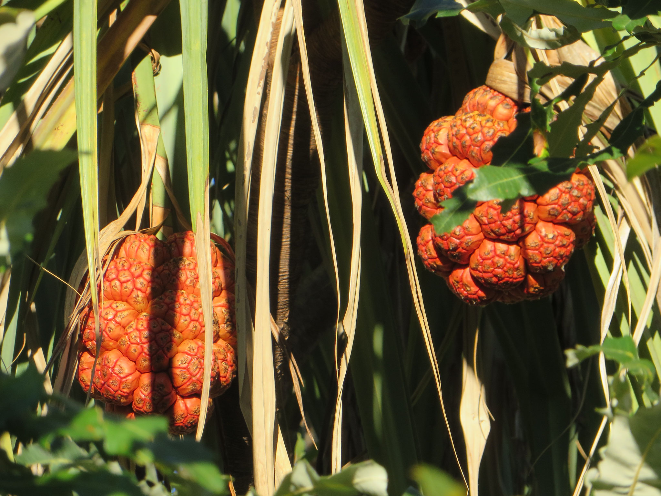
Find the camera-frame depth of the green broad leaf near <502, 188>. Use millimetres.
764 millimetres
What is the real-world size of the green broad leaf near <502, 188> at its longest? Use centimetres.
14.5 centimetres
